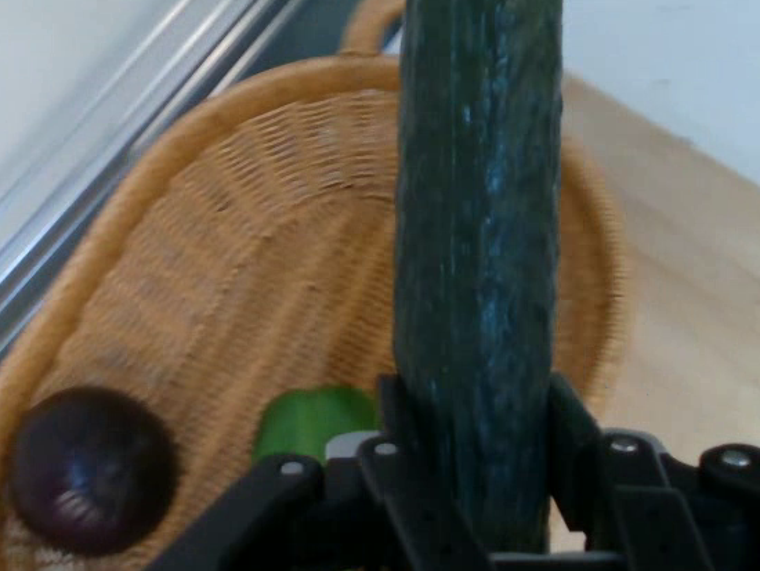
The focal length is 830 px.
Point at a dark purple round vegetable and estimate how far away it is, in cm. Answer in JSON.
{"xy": [90, 469], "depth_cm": 38.4}
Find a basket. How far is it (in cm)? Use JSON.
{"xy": [209, 279], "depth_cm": 49.0}
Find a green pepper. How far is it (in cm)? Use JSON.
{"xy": [311, 423], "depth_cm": 38.2}
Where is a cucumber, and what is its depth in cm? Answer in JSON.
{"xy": [480, 223], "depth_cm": 15.7}
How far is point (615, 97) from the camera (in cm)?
49.9
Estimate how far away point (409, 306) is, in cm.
16.7
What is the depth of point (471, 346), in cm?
15.8
